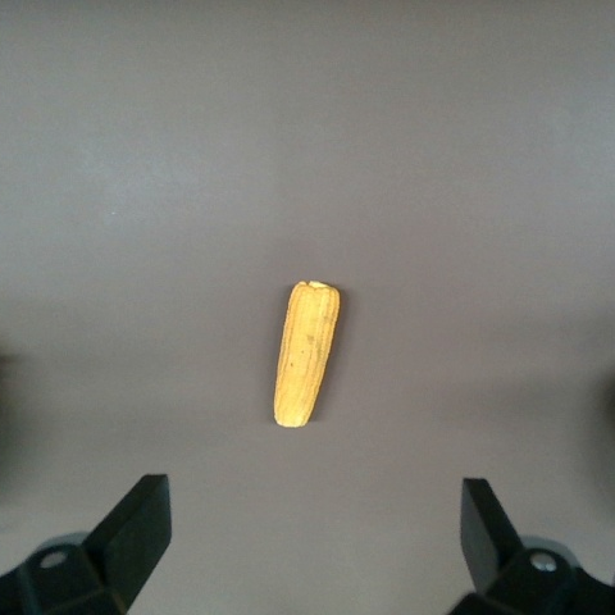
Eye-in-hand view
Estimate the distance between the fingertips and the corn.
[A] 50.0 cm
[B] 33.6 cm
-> [B]
